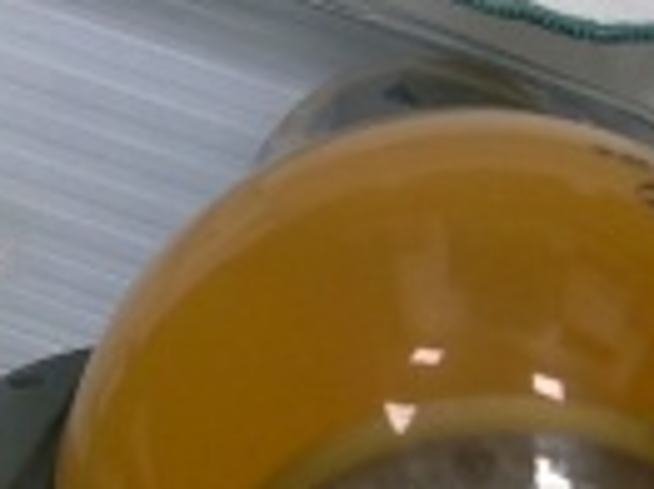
distance camera the point at (322, 242)
7.9cm
How far into the scene is the bottle at (466, 376), counting from the camera?
7.3cm
How far is the point at (446, 421) from where the picture was taken?
7.2cm
